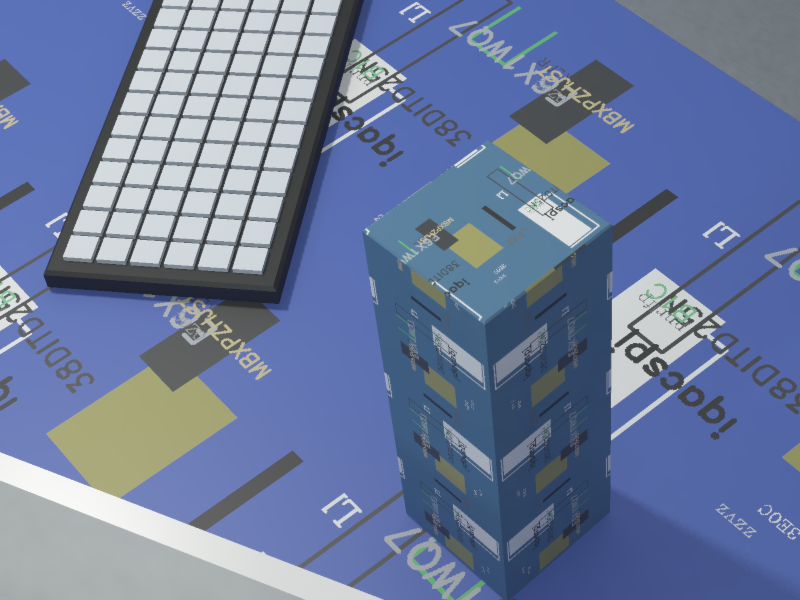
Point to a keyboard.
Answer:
[208,151]

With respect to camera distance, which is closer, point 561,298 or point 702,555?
point 561,298

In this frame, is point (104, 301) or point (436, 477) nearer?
point (436, 477)

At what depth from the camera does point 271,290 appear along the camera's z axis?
88.9 cm

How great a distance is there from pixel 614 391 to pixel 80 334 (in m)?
0.284

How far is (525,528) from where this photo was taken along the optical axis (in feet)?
2.425

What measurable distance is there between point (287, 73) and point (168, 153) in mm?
88

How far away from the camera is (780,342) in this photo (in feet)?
2.796

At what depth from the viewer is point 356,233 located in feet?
3.041

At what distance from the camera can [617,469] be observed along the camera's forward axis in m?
0.811

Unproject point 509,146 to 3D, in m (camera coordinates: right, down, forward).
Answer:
(0.062, -0.087, 0.960)

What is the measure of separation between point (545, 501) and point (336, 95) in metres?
0.346

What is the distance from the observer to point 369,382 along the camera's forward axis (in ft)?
2.818

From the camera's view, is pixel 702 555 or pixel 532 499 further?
pixel 702 555

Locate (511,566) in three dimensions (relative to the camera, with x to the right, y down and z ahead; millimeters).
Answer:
(50, 119, 751)

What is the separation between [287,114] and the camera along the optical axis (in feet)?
3.179

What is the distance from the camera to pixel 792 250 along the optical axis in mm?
891

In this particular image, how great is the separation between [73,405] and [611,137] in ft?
1.100
